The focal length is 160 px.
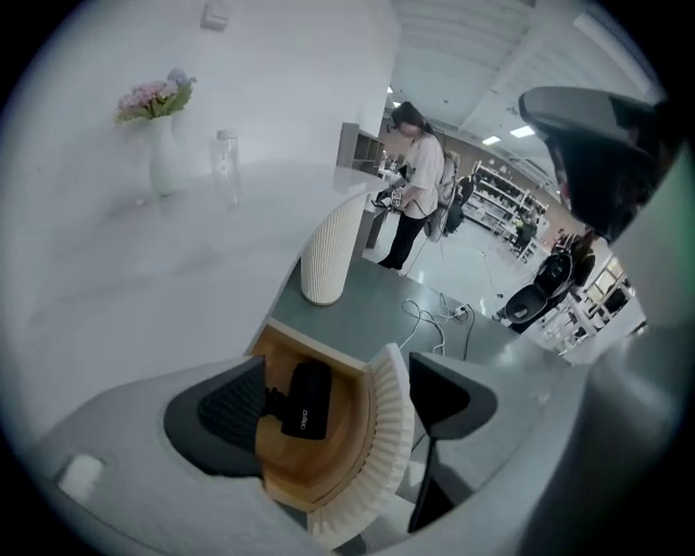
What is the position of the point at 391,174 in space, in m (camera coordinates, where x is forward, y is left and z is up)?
(3.282, -1.066, 2.296)

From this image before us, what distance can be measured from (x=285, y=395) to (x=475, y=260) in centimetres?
351.9

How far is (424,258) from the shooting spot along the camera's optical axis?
7.496 feet

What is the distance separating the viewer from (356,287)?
122.2 cm

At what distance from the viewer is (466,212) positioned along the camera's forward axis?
474.0 cm

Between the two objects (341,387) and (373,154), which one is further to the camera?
(373,154)

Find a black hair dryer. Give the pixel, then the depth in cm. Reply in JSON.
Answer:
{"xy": [306, 399], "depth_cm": 21.1}

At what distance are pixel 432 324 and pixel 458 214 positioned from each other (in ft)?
9.662

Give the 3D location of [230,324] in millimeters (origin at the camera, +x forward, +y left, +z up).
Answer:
(118, 95, -41)

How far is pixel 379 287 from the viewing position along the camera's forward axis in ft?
4.138

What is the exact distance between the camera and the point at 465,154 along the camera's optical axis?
383.8 centimetres

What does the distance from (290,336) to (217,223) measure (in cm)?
21.9

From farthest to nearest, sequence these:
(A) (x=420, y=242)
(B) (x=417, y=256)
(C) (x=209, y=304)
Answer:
(A) (x=420, y=242)
(B) (x=417, y=256)
(C) (x=209, y=304)

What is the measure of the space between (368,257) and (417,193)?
101.4 cm

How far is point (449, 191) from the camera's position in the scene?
112.3 centimetres

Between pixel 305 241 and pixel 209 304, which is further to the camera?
pixel 305 241

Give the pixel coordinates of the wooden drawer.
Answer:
(346, 428)

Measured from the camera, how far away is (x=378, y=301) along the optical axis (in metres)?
1.157

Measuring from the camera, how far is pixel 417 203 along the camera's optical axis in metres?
1.183
